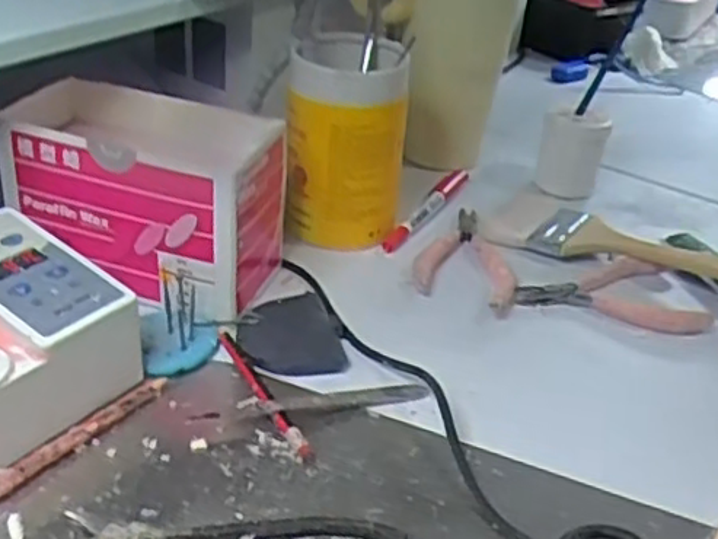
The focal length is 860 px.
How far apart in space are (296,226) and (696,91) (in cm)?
58.7

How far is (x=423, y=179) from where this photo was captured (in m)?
0.735

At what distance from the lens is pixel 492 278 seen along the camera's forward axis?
59.0cm

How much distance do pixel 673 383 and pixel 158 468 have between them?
1.061 ft

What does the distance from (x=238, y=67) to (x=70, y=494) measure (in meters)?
0.336

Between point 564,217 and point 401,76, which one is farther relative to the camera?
point 564,217

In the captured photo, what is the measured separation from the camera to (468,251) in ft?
2.040

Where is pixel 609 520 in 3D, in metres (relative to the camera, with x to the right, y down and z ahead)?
(0.122, 0.122, 0.415)

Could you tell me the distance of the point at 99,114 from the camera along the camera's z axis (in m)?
0.563

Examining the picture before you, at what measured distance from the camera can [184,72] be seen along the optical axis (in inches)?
25.90

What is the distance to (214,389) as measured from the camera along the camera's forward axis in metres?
0.478

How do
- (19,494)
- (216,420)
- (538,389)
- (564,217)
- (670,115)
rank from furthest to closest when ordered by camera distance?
(670,115) → (564,217) → (538,389) → (216,420) → (19,494)

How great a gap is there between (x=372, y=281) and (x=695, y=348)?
213mm

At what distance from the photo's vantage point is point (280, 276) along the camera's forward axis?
57.3 centimetres

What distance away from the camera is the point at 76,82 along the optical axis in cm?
55.4

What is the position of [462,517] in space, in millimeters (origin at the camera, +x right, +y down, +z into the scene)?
(50, 119, 412)

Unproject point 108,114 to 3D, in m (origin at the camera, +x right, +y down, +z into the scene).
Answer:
(-0.163, -0.101, 0.562)

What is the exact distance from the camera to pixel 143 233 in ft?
1.661

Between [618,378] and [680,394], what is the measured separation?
0.138 feet

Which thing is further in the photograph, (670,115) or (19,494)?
(670,115)

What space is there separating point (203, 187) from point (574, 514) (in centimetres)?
25.9

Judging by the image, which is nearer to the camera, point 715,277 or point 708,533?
point 708,533

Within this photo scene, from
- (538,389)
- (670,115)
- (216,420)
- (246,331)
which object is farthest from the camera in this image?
(670,115)
